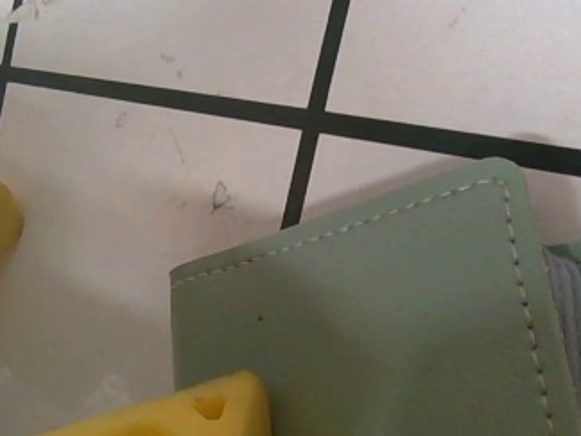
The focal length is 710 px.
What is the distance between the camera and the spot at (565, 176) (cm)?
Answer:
10.3 cm.
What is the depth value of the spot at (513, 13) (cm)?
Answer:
11.1 cm.
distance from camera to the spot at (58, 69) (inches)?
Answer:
7.0 in.
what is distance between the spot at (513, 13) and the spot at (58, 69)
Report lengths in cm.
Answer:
11.3 cm.
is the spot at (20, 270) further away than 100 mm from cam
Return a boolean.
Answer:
True
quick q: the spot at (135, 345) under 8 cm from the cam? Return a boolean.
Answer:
False
